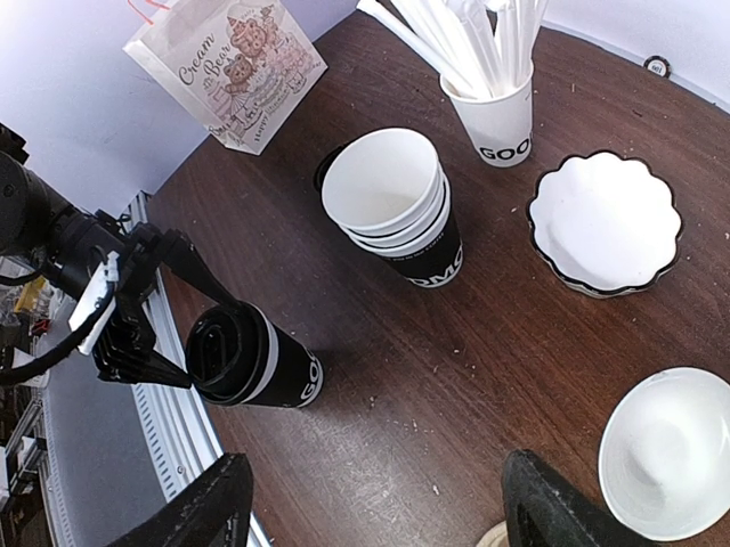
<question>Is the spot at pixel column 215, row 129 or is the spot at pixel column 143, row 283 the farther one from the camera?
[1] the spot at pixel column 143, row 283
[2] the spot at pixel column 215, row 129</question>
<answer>2</answer>
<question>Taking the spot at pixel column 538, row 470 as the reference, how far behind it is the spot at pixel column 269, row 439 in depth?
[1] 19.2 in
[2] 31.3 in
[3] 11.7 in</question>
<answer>3</answer>
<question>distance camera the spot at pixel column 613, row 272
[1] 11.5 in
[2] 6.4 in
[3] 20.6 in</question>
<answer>1</answer>
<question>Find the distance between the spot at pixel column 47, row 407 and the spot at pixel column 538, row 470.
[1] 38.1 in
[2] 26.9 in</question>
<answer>1</answer>
